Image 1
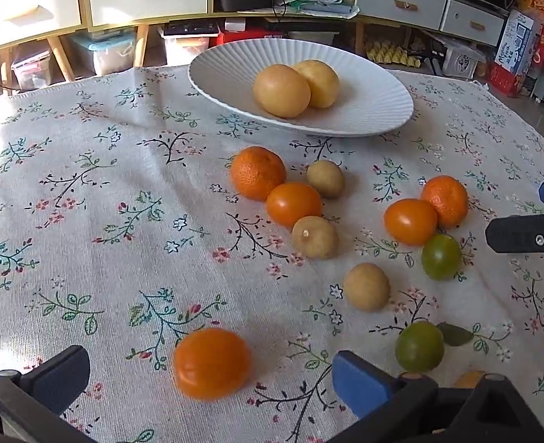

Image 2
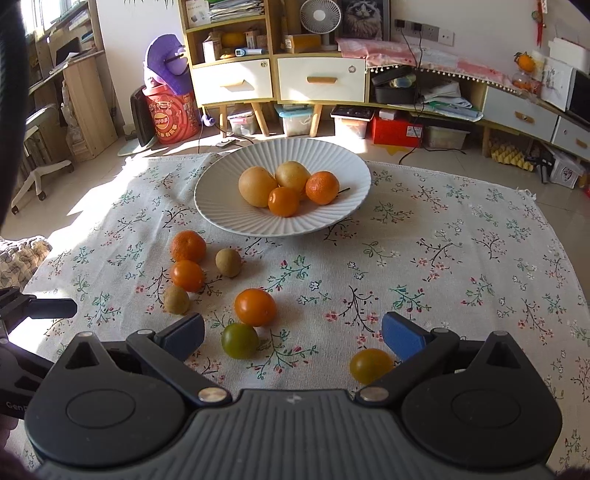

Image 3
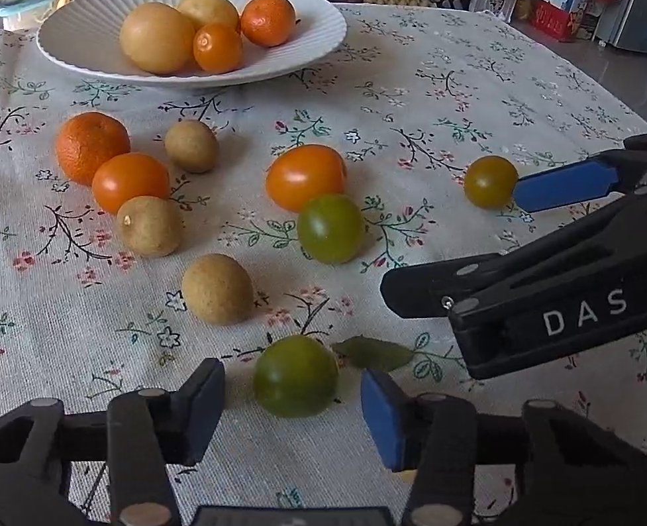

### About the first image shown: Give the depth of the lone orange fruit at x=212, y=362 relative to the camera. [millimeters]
146

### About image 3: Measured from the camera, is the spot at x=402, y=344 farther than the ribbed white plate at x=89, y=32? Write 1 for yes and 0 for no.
0

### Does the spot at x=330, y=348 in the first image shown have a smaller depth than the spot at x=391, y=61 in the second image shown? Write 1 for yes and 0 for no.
1

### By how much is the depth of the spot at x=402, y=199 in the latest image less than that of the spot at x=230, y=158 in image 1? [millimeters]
46

